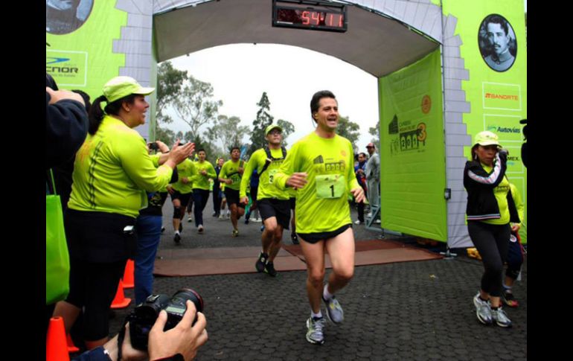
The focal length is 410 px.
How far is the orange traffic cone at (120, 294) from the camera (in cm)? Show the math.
Endpoints: (122, 281), (111, 308)
Actual size ≈ 32.6 cm
Size in pixels = √((122 − 111)² + (308 − 281)²) = 29 px
Distance = focal length × actual size / size in pixels = 410 × 32.6 / 29 = 460.9 cm
